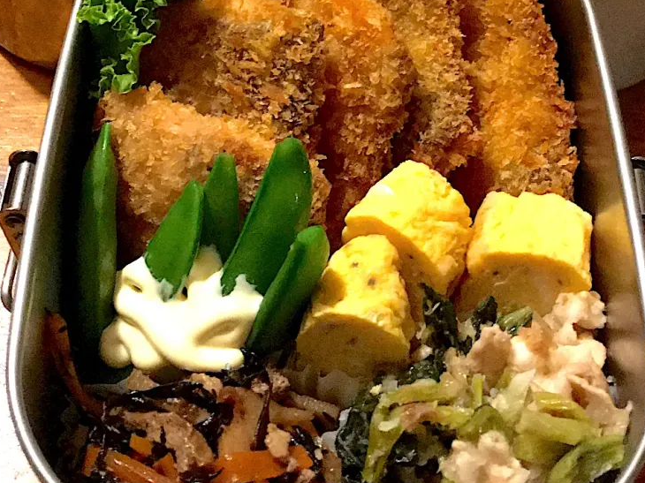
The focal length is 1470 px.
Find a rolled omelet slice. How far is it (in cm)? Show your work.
Position in the image: (358, 312)
Edges: (343, 371), (378, 235)
Apparent size = √((378 - 343)² + (371 - 235)²) = 140 px
Real size ≈ 2.9 cm
Distance = focal length · real size / apparent size = 1470 · 2.9 / 140 = 30.4 cm
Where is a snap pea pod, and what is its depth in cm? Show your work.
Position in the image: (95, 243)
Edges: (91, 353), (102, 125)
Apparent size = √((102 - 91)² + (353 - 125)²) = 228 px
Real size ≈ 4.7 cm
Distance = focal length · real size / apparent size = 1470 · 4.7 / 228 = 30.3 cm
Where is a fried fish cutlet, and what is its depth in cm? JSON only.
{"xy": [347, 72], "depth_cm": 33.3}
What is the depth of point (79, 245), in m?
0.307
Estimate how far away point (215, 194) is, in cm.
30.4
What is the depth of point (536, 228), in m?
0.313
